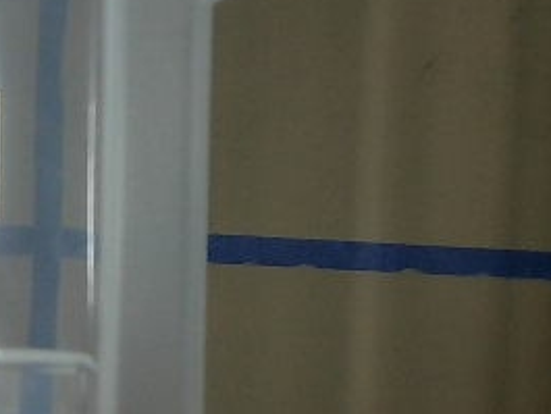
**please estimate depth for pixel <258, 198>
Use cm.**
32.5 cm

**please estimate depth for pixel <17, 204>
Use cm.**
32.1 cm

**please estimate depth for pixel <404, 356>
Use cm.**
33.6 cm

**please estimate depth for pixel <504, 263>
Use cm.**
32.9 cm

